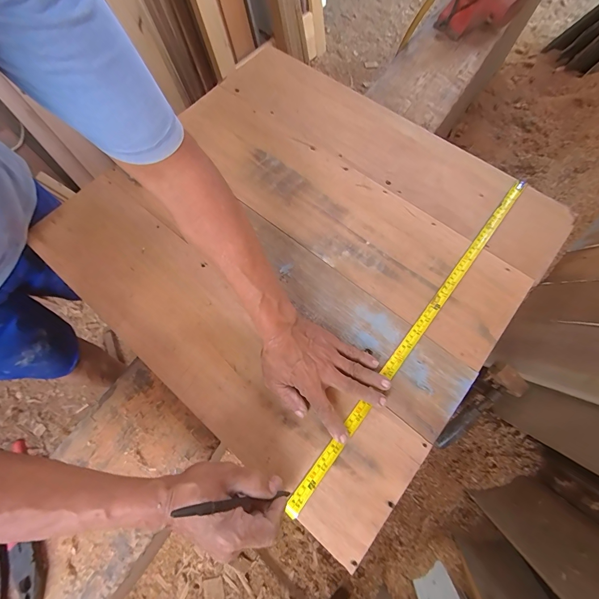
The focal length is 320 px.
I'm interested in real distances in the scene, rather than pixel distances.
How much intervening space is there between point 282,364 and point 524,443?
59.4 cm

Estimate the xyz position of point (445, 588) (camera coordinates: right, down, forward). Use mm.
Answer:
(271, 534, 582)

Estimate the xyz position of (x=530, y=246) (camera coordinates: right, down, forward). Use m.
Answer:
(0.384, -0.088, 0.523)

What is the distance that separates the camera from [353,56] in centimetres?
168.5

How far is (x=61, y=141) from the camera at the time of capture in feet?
4.060

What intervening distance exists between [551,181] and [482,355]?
79.0 cm

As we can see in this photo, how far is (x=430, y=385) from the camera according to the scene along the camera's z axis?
1.449 ft

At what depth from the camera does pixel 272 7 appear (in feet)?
4.355

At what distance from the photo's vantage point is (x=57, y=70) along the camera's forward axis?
0.746 ft

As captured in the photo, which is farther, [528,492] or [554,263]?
[554,263]

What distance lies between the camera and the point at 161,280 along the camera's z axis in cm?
50.2

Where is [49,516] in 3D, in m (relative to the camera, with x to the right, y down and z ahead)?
(-0.231, 0.201, 0.291)

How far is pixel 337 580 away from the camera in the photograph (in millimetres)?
670

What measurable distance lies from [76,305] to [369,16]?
210.5 centimetres

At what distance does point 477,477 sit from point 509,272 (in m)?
0.461

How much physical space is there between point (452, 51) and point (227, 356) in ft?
2.744

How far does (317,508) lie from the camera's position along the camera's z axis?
387 millimetres

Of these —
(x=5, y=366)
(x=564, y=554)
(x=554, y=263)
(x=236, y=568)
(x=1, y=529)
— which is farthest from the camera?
(x=554, y=263)

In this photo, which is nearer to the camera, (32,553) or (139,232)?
(32,553)

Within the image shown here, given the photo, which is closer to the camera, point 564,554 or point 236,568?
point 564,554

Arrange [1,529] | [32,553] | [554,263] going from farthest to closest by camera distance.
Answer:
[554,263] → [32,553] → [1,529]

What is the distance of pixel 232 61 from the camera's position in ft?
4.447

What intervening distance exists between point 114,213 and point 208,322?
269 millimetres
